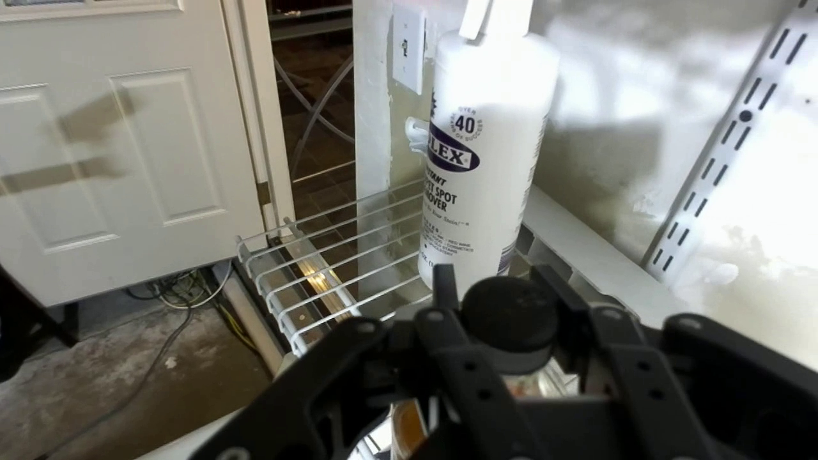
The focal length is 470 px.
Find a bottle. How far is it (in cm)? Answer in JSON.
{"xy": [498, 61], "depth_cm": 27.0}
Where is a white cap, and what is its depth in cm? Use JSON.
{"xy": [507, 23], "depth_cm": 26.9}
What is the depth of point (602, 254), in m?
0.42
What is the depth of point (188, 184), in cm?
154.2
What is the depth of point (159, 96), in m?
1.34
